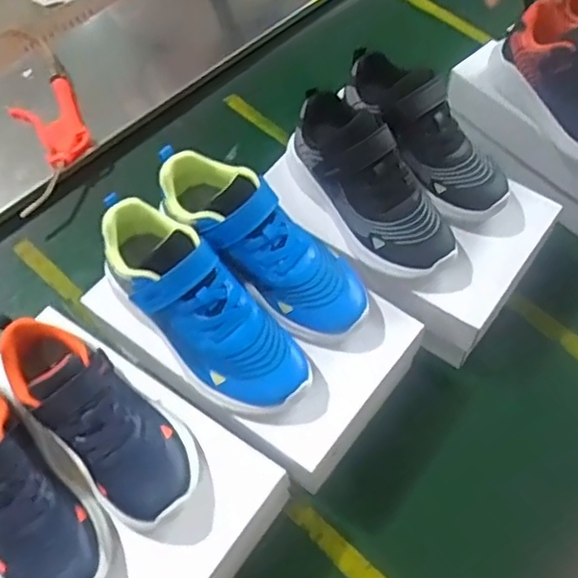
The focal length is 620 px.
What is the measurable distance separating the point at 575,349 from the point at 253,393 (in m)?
0.393

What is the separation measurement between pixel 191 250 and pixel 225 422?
15.9 cm

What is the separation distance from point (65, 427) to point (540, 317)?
1.711 feet

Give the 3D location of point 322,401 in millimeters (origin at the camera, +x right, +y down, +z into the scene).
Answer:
(31, 104, 565)

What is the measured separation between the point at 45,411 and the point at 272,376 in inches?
7.17

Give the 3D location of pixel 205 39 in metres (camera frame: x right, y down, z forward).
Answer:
(-0.157, -0.477, 1.247)

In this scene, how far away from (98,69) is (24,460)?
92.9 cm

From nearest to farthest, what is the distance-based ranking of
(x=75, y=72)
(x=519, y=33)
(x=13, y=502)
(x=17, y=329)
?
(x=13, y=502)
(x=17, y=329)
(x=519, y=33)
(x=75, y=72)

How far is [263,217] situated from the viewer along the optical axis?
56.9cm

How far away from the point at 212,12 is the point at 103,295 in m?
0.794

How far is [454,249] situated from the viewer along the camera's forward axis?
602 mm

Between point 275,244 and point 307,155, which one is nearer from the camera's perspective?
point 275,244

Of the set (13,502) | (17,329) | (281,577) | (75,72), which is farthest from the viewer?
(75,72)

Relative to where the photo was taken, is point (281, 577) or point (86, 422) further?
point (281, 577)

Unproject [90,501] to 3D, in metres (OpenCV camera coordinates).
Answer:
(-0.163, 0.175, 0.511)

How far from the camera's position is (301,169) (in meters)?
0.683

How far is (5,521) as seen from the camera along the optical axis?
1.523 feet

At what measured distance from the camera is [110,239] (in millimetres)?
570

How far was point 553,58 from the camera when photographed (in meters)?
0.686

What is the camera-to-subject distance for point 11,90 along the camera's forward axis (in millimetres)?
902

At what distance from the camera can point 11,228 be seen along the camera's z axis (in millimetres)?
802

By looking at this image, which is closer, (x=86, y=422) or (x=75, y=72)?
(x=86, y=422)

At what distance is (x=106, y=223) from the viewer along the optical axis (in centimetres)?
57.0
